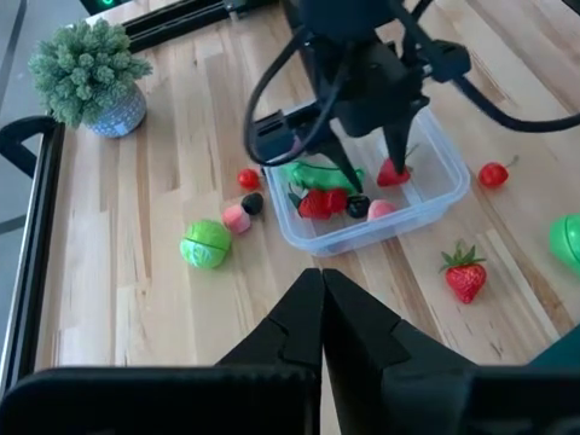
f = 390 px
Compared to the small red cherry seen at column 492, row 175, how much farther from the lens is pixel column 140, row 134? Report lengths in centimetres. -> 19.4 centimetres
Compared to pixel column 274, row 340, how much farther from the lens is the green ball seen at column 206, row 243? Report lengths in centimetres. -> 34.0 centimetres
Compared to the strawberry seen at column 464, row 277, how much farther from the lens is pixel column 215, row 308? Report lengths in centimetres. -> 7.0 centimetres
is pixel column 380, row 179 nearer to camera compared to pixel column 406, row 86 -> no
